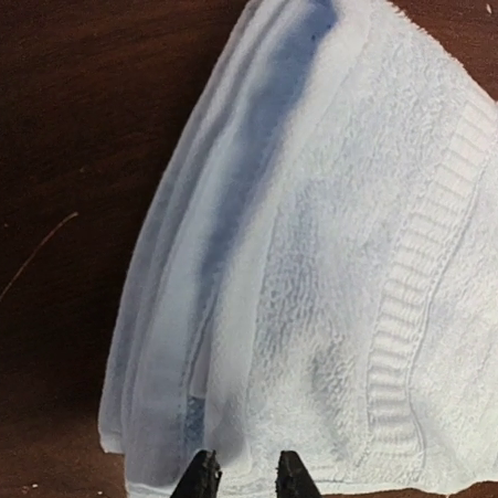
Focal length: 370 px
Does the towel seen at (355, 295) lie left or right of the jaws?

right

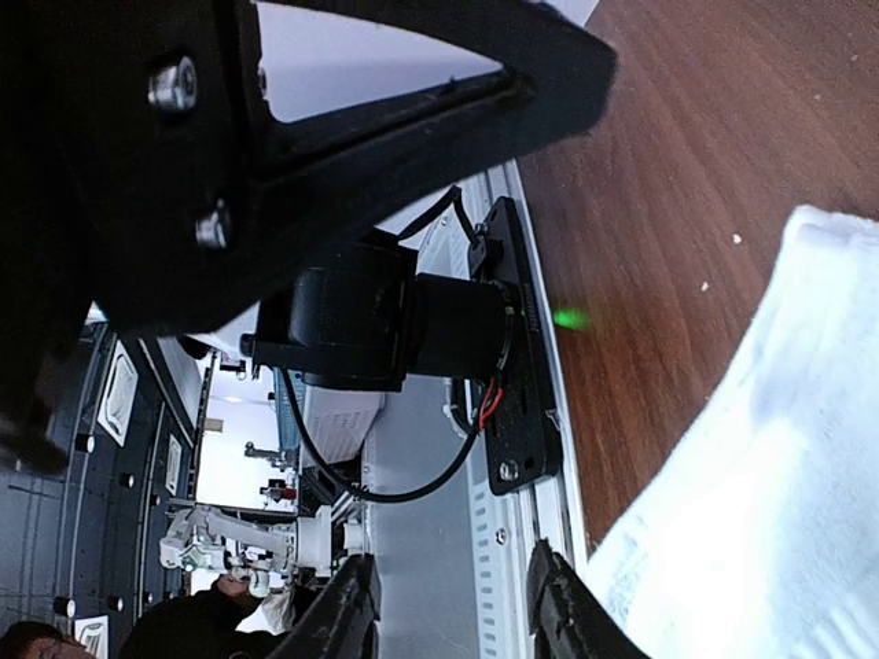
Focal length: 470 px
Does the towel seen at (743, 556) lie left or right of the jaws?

right

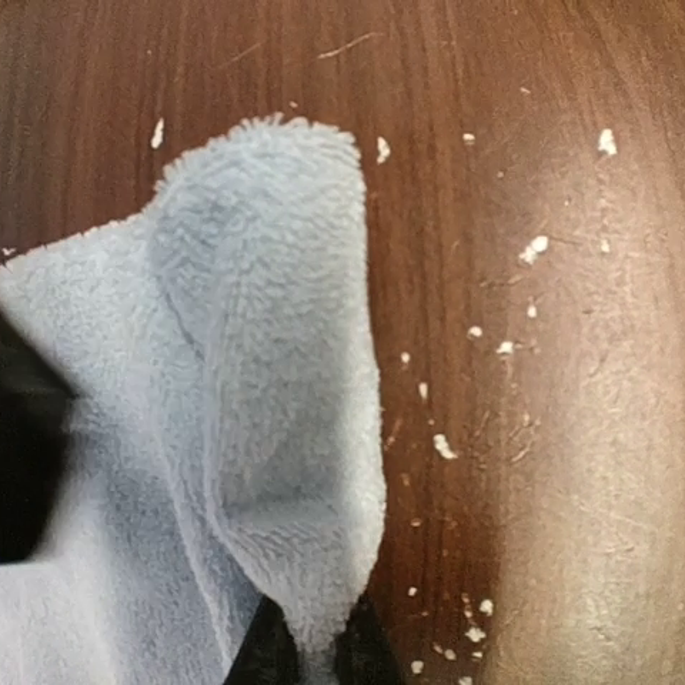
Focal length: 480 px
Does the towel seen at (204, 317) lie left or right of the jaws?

left

